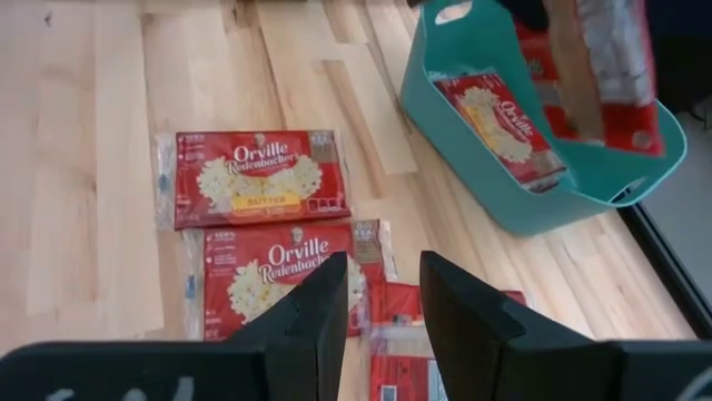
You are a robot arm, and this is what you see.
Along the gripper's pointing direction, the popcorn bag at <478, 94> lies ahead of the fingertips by 35.7 centimetres.
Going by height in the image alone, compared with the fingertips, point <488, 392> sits lower.
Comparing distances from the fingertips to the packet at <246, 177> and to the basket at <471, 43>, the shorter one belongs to the packet.
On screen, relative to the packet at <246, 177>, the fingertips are lower.
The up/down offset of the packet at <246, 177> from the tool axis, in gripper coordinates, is 4.5 centimetres down.
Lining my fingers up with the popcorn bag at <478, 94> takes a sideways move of 14.1 centimetres to the right.
